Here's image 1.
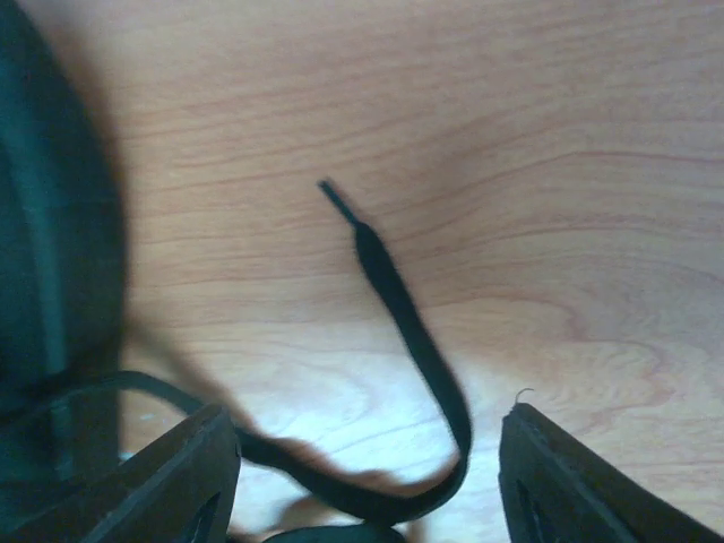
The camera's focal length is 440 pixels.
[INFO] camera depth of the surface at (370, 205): 144 millimetres.
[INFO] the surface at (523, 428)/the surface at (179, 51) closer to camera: The surface at (523, 428).
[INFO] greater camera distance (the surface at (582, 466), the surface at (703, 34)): The surface at (703, 34).
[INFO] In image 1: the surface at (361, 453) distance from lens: 152 millimetres.
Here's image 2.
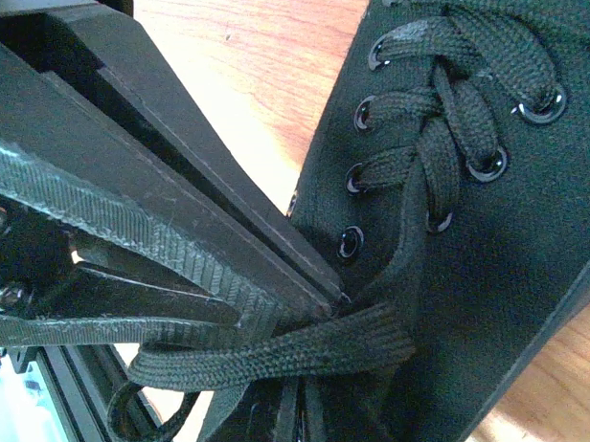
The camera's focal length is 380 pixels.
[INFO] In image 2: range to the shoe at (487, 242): 83 millimetres.
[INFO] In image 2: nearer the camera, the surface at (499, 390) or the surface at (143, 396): The surface at (499, 390).
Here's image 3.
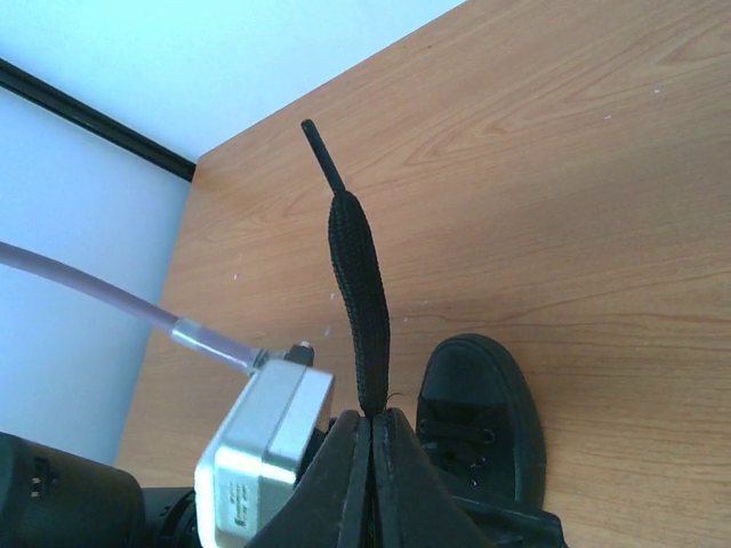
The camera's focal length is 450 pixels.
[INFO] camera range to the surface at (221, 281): 653 millimetres.
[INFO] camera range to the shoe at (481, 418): 296 millimetres.
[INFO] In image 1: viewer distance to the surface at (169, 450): 69 millimetres.
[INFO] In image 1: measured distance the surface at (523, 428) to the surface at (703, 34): 120 millimetres.
